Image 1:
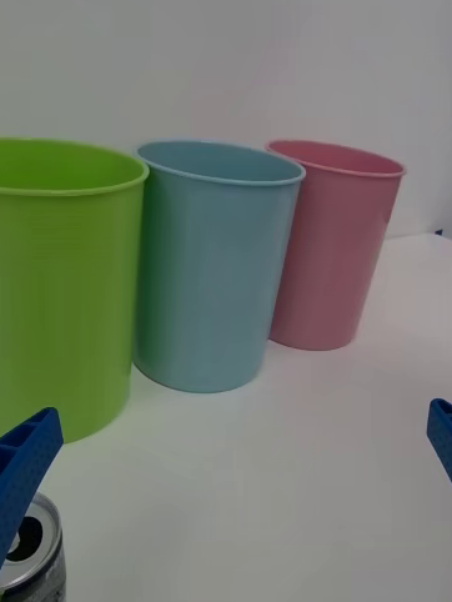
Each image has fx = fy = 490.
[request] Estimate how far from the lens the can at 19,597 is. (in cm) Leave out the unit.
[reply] 22.4
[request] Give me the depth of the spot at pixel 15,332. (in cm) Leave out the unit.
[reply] 35.7
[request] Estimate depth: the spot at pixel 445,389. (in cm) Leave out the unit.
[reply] 54.9
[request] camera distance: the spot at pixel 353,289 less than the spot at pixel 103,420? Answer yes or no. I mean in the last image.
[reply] no
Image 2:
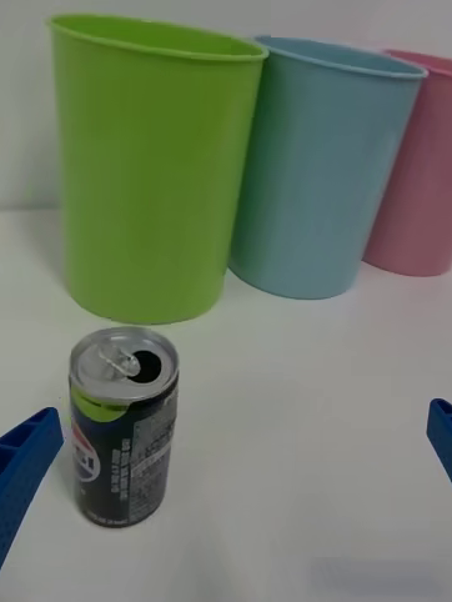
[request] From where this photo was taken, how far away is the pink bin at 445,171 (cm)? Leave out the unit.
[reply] 49.1
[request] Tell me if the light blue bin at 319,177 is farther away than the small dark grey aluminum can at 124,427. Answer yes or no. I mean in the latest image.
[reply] yes
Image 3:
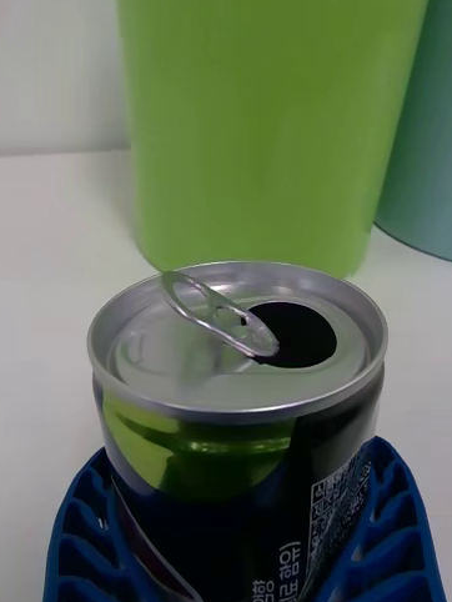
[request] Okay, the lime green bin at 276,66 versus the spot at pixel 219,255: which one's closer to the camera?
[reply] lime green bin at 276,66
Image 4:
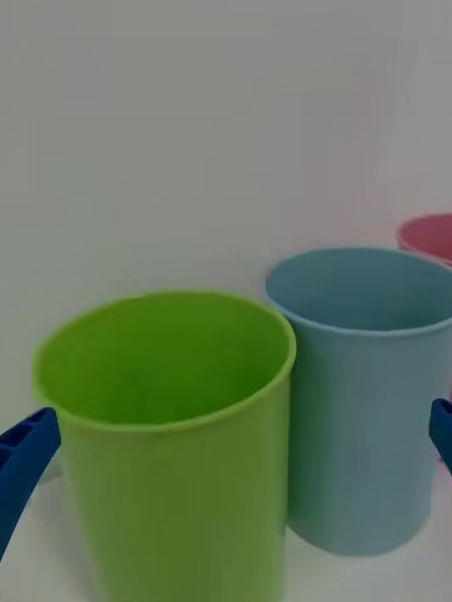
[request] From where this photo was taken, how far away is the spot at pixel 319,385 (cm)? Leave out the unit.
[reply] 34.9
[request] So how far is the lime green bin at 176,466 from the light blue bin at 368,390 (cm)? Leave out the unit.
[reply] 14.7
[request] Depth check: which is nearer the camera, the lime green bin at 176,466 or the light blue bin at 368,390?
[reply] lime green bin
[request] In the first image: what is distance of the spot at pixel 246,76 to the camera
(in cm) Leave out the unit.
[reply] 62.9
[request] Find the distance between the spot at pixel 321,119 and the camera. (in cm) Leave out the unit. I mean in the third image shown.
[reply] 20.6
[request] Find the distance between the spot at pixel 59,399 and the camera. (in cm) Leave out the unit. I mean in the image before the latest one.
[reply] 20.9
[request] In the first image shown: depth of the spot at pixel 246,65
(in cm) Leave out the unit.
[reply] 62.1
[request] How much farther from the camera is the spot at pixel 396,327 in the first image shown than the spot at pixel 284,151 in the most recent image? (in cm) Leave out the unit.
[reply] 16.6
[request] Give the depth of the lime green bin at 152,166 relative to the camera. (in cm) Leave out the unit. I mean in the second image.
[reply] 34.2
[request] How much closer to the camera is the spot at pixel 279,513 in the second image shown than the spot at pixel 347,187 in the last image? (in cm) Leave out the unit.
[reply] 26.0
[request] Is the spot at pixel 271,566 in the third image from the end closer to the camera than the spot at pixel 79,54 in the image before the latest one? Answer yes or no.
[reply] yes
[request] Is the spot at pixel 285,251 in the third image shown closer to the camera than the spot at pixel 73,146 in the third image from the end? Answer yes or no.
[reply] yes
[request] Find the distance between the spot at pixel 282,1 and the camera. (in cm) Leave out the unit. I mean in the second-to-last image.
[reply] 17.7
